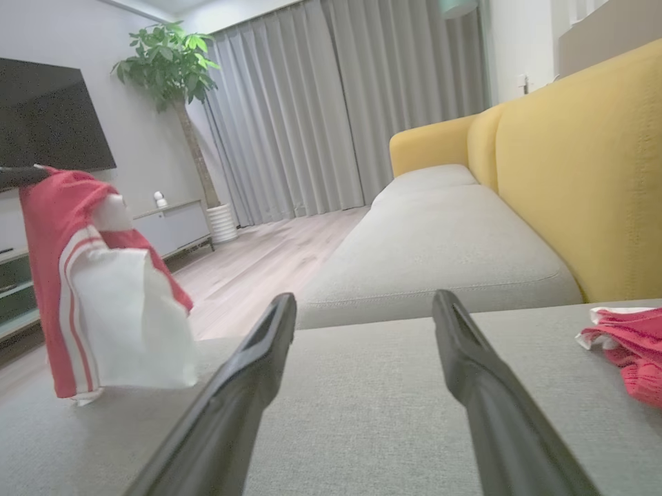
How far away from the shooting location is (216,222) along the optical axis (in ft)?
11.859

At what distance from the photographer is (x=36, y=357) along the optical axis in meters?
1.751

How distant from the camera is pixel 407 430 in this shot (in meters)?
0.266

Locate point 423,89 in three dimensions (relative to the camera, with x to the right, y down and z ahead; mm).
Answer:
(946, -1627, 3535)

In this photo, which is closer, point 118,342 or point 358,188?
point 118,342

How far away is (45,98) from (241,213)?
7.438 feet

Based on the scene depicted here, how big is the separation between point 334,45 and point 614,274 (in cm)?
379.9

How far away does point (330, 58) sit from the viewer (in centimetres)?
366.9

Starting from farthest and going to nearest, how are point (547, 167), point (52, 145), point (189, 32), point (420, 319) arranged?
1. point (189, 32)
2. point (52, 145)
3. point (547, 167)
4. point (420, 319)

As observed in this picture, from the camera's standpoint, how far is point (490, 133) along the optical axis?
1550 millimetres

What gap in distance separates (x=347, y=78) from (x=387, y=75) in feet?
1.400

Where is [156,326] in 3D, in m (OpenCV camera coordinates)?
(-0.137, 0.062, 0.274)

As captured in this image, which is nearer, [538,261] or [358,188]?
[538,261]

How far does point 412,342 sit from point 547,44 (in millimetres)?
1843

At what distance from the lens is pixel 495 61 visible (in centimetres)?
278.0

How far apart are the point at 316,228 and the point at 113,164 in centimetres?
171.4

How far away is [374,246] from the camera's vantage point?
0.878 m

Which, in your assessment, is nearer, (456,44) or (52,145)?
(52,145)

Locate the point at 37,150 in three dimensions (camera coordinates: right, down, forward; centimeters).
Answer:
(-188.5, -62.5, 232.7)

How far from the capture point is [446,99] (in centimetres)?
350.5

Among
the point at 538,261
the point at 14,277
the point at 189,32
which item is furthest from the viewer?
the point at 189,32

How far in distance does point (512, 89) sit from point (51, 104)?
3.163m

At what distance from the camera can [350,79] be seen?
3682 millimetres
